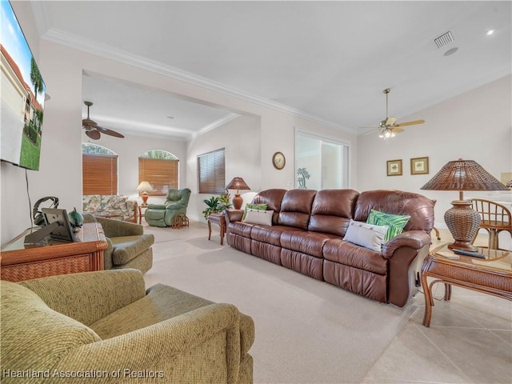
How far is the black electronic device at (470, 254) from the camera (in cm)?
161.2
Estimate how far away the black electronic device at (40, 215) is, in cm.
169.7
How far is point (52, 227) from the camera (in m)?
1.398
